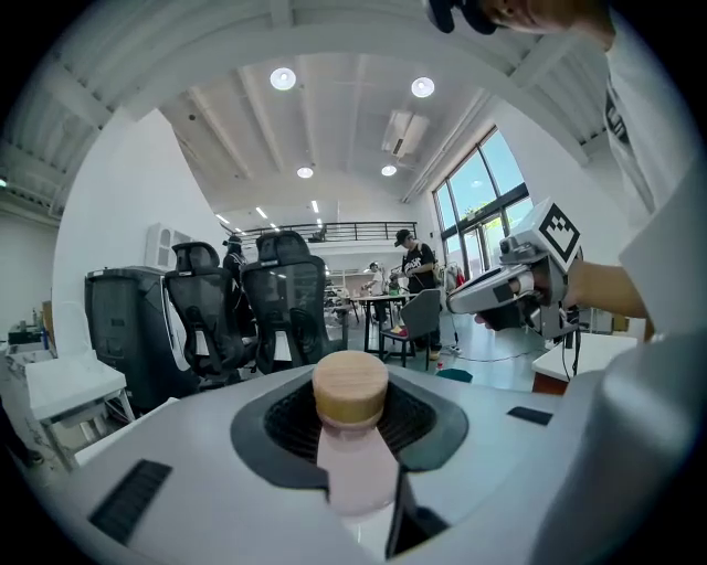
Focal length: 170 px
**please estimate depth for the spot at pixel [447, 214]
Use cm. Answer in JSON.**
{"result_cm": 482.1}

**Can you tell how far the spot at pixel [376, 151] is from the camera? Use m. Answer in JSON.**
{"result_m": 4.642}

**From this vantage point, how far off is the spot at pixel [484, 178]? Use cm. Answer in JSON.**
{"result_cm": 315.8}

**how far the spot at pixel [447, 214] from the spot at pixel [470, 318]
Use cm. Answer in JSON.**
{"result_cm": 344.3}

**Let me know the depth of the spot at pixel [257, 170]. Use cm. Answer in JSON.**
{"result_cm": 505.3}

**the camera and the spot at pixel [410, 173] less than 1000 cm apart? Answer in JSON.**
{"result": true}

